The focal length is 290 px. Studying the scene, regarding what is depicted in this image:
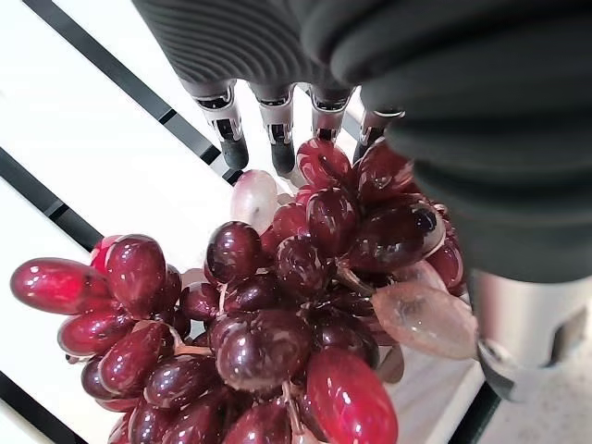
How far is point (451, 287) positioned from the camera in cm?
11.5

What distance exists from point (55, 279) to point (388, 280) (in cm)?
11.1

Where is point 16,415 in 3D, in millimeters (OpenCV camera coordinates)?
(-130, 80, 132)

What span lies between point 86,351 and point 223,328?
56mm

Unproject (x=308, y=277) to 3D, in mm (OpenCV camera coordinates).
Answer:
(2, 12, 92)

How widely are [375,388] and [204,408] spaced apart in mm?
51

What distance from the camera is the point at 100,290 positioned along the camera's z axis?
0.344ft

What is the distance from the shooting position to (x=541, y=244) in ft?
0.180

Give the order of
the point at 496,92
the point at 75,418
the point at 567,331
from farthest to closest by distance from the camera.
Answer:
the point at 75,418
the point at 567,331
the point at 496,92

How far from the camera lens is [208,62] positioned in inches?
2.74

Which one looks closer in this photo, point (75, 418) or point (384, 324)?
point (384, 324)

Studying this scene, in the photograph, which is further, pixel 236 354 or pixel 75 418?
pixel 75 418

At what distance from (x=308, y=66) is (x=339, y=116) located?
0.222 ft

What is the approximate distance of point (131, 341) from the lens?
0.098 metres

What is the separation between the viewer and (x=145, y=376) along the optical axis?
0.096 meters

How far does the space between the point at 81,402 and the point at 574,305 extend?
7.42 inches

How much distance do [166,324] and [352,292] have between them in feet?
0.229

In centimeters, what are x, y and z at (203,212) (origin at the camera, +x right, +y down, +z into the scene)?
(-5.2, -1.6, 15.7)

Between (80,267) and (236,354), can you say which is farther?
(80,267)

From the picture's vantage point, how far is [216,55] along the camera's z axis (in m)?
0.067

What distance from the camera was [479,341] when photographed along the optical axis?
0.080 m

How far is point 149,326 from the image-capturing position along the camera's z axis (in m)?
0.103

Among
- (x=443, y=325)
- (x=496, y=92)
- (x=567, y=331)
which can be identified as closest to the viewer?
(x=496, y=92)
